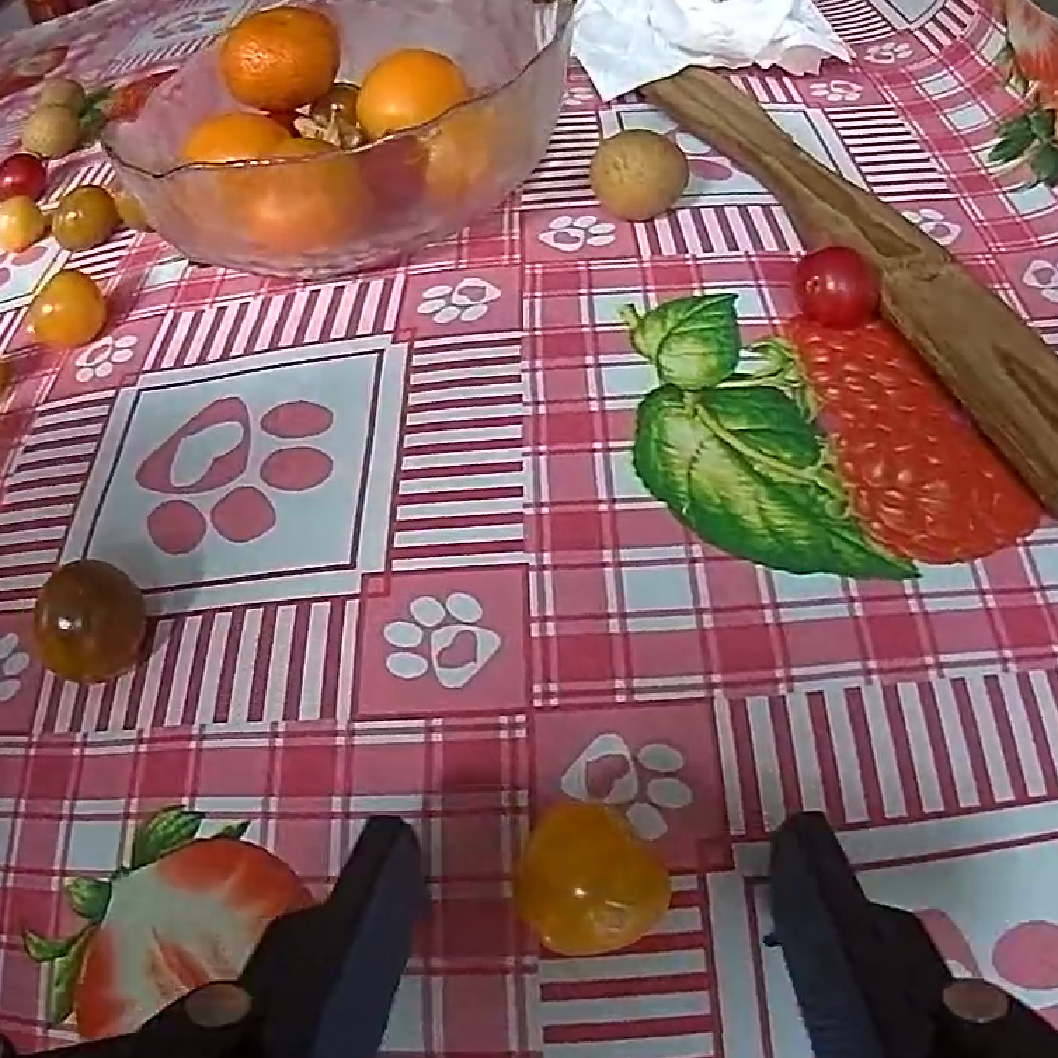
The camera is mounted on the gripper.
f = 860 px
> Once the picture is rotated 180 degrees, which would have the smaller top-origin y pixel value, the yellow tomato at [594, 879] or the crumpled tissue?
The yellow tomato
> If the screen darkens row by row starting at the top, which of the crumpled tissue or the yellow tomato at [594, 879] goes dark first?
The crumpled tissue
> If the image centre were the origin and the x-axis pointed left, would the crumpled tissue's x value be positive or negative?
Negative
